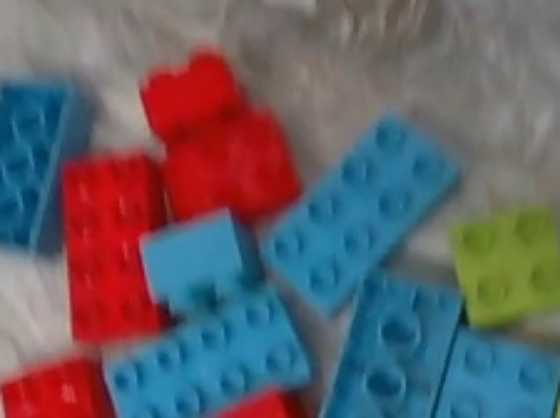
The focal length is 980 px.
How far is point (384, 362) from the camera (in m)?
0.292
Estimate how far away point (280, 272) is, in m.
0.313
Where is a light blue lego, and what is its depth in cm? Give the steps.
Location: (38, 130)
Edges: (7, 248), (52, 83)
Apparent span = sqrt((52 - 7)**2 + (248 - 83)**2) = 171 px
Real span ~ 6.2 cm
Depth = focal length * real span / apparent span = 980 * 6.2 / 171 = 35.5 cm
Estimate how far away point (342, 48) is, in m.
0.351
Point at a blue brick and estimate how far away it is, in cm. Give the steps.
Location: (394, 180)
Edges: (289, 284), (431, 141)
Apparent span = sqrt((431 - 289)**2 + (284 - 141)**2) = 202 px
Real span ~ 6.4 cm
Depth = focal length * real span / apparent span = 980 * 6.4 / 202 = 31.0 cm
